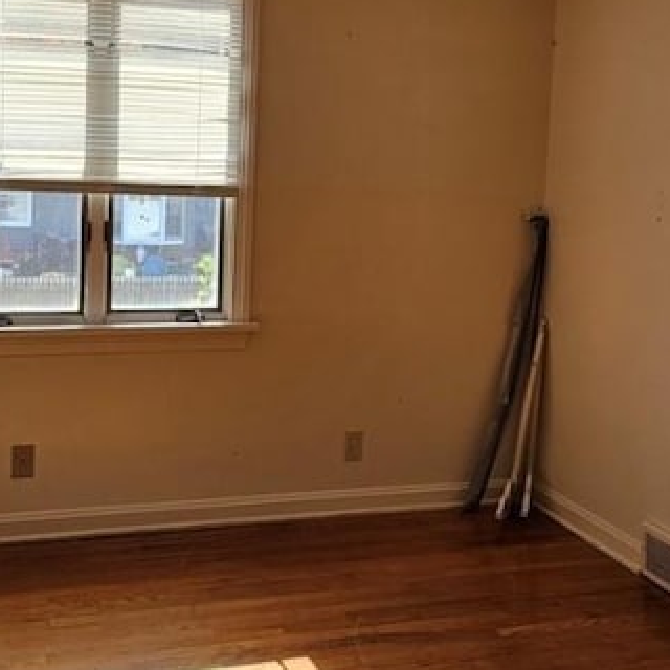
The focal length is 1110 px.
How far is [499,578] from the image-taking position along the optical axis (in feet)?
12.5

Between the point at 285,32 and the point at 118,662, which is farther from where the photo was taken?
the point at 285,32

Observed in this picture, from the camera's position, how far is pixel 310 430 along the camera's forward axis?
169 inches

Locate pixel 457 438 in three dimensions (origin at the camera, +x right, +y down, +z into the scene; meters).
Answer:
(0.49, 0.41, 4.49)

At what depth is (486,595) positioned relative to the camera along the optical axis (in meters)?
3.68

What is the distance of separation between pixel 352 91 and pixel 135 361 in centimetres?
128

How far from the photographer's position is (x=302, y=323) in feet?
13.8

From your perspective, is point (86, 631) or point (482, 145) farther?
point (482, 145)

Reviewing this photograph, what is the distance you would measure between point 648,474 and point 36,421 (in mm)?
2133

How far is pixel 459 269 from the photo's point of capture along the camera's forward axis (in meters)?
4.36

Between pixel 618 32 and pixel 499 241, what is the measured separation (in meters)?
0.95

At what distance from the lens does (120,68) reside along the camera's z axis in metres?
3.80

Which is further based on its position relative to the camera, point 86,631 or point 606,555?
point 606,555

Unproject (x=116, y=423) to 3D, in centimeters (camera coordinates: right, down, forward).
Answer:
(-79, 32, 405)

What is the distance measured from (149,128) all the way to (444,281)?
4.25ft

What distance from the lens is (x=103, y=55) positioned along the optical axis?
3.77 m

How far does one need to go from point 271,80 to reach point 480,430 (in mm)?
1633

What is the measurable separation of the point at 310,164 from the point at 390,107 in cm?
38

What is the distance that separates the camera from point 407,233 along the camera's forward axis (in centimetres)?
426

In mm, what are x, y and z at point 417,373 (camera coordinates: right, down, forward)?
(326, 149, 4381)

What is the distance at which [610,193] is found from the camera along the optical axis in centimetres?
399
